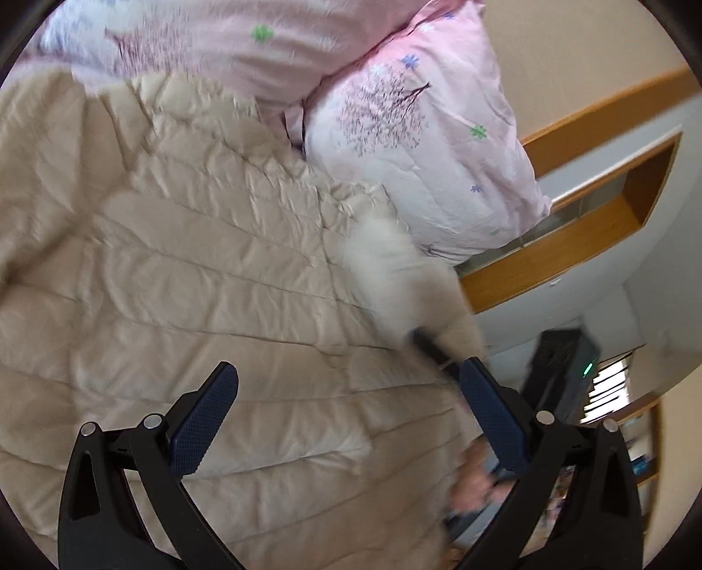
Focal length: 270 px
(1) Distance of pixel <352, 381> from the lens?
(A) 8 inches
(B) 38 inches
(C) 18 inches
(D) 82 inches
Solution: (A)
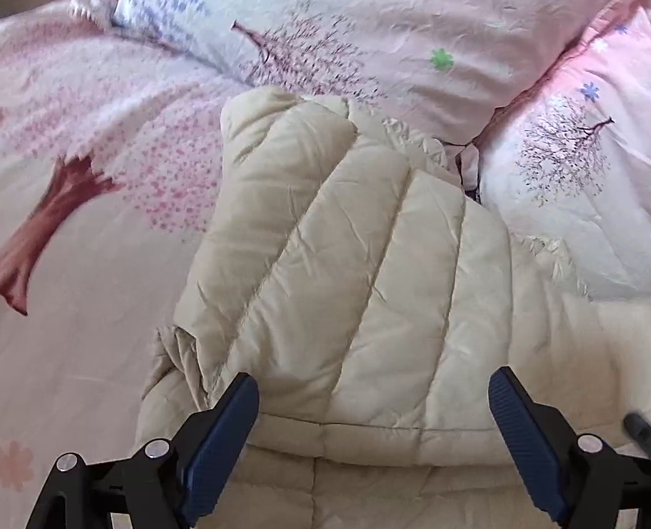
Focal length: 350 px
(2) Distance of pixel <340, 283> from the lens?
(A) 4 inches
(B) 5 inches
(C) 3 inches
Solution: (B)
